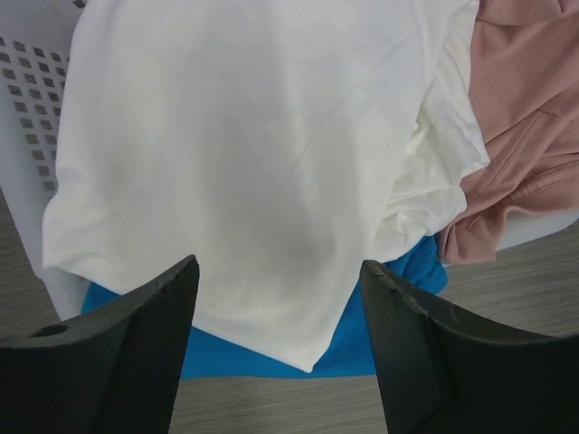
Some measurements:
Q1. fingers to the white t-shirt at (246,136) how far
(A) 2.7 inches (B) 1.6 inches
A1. (A) 2.7 inches

